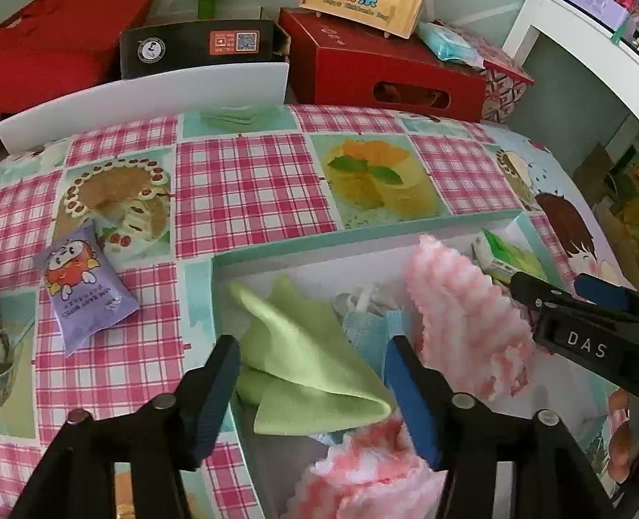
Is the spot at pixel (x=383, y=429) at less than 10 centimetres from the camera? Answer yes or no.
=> No.
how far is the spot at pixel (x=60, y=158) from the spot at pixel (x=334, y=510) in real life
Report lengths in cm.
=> 37.5 centimetres.
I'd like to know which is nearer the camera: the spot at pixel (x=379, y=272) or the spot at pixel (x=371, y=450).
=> The spot at pixel (x=371, y=450).
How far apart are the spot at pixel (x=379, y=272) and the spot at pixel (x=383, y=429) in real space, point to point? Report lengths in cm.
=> 11.6 centimetres.
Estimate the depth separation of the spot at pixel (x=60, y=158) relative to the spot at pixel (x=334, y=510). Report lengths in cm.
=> 8.8 centimetres.
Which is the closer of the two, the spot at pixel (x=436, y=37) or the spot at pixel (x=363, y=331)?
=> The spot at pixel (x=363, y=331).
